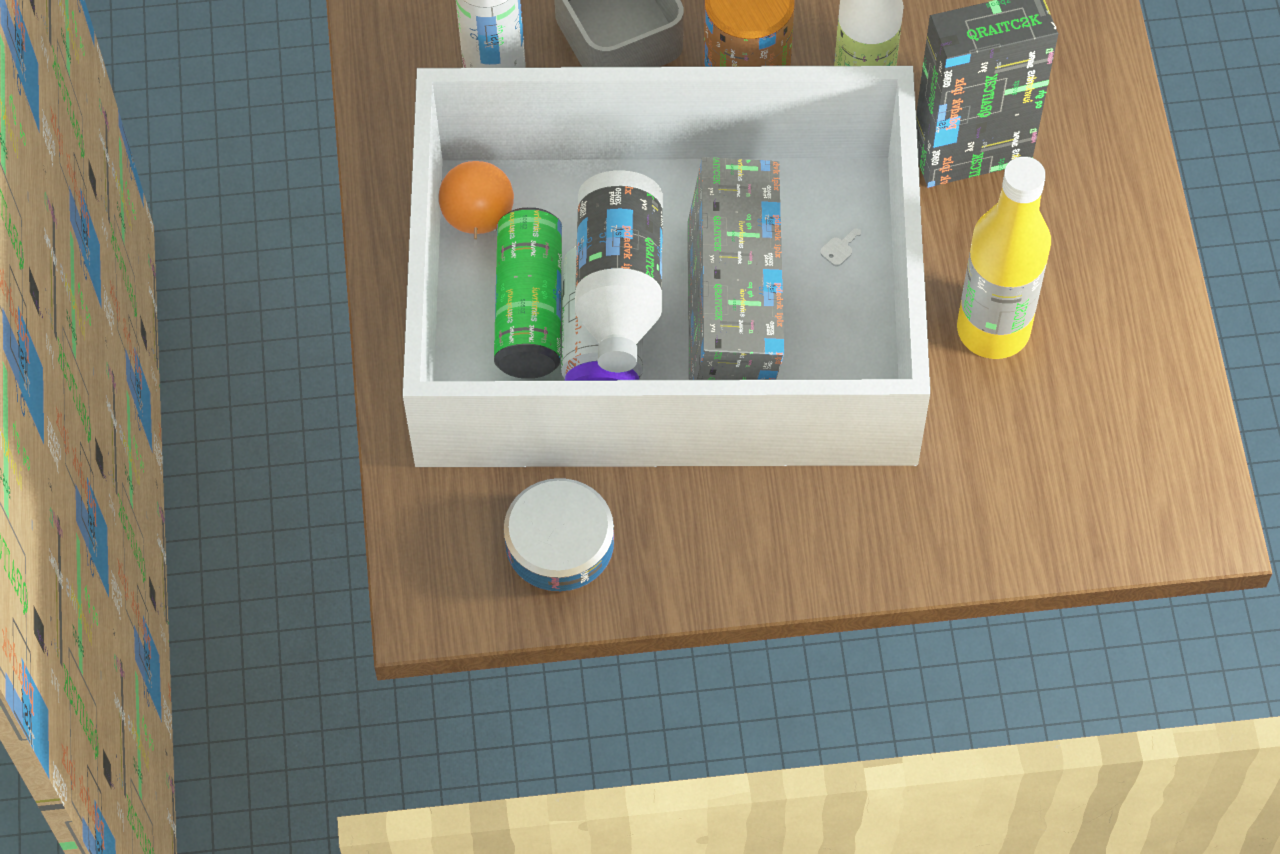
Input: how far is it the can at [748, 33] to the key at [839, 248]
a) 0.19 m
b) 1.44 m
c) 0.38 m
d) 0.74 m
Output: a
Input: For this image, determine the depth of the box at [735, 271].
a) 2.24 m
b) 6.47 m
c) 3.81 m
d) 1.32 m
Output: a
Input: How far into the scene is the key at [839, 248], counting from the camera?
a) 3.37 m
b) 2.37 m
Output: b
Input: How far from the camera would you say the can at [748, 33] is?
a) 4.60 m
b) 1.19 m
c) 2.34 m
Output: c
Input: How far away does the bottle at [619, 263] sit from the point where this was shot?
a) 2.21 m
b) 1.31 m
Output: a
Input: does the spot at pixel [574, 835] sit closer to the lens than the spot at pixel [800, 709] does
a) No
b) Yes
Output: b
